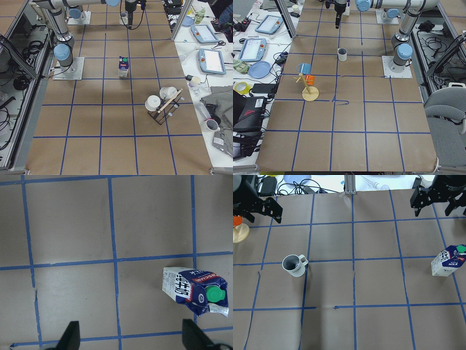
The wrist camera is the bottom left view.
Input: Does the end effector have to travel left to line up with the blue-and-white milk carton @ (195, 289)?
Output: No
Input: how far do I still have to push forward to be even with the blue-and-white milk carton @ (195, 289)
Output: 19.4 centimetres forward.
